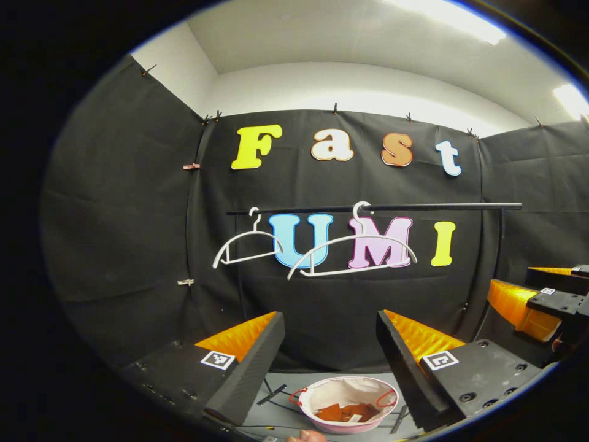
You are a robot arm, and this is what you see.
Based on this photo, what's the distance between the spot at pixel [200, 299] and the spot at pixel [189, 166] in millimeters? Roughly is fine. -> 967
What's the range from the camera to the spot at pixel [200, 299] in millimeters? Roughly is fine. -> 1090
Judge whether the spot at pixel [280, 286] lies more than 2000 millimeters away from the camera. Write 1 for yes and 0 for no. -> 0
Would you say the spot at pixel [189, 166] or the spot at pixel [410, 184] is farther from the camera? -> spot at pixel [189, 166]
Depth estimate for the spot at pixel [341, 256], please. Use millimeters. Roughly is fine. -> 1010
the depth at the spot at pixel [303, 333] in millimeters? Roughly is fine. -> 1020
